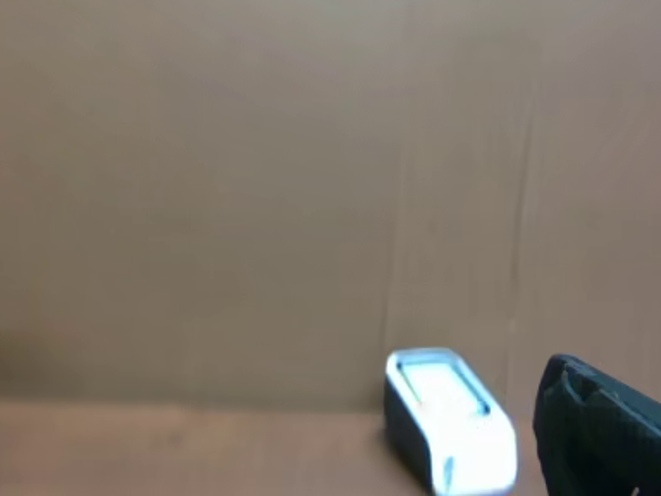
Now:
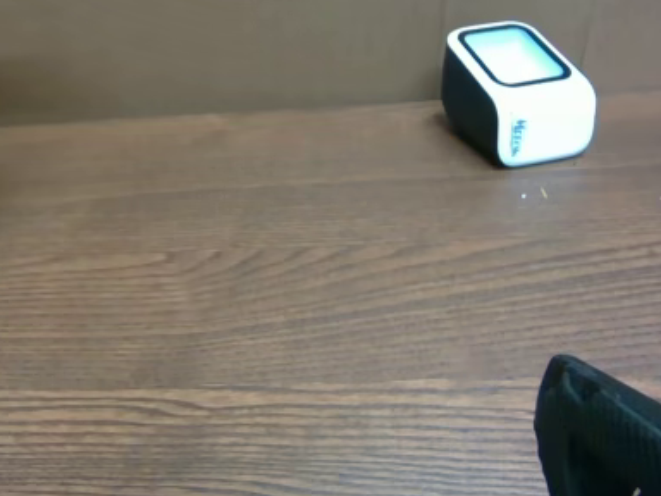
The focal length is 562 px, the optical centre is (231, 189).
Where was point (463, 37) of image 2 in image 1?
[399, 362]
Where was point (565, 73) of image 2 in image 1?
[487, 409]
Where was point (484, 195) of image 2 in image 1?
out of view
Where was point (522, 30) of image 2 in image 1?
[450, 358]
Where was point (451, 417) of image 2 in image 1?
out of view
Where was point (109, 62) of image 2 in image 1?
[83, 346]
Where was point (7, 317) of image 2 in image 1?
out of view
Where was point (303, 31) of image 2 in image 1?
[263, 338]
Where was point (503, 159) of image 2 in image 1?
[438, 492]
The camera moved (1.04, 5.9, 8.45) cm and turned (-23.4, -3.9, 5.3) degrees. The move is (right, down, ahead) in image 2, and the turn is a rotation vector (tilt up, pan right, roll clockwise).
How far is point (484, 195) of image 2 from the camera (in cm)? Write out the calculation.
Same point in image 1: out of view, so can't triangulate
Depth by eye ≈ 43.4 cm
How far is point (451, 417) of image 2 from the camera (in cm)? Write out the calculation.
Same point in image 1: out of view, so can't triangulate
Depth by eye ≈ 27.0 cm
